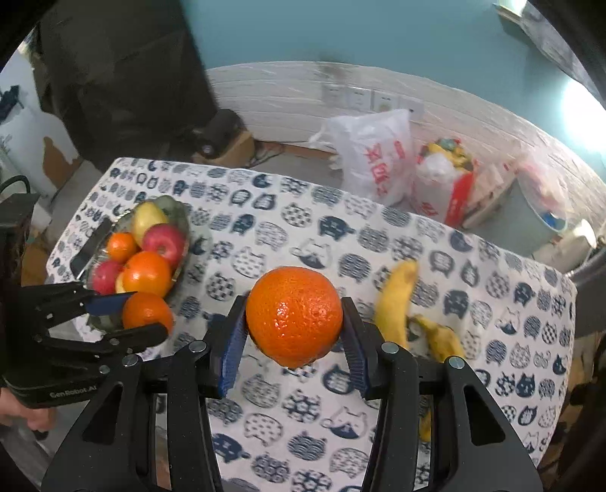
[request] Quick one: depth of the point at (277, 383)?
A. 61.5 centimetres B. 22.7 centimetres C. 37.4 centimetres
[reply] B
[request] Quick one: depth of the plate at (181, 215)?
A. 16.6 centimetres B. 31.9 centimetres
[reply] B
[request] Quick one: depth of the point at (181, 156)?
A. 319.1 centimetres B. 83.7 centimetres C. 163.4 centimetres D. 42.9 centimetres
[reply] B
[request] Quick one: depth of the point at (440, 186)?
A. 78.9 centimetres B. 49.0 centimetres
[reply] B
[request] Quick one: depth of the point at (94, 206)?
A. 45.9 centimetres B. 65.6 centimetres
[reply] A
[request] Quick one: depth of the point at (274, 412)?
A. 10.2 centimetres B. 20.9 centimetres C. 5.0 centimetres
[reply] B
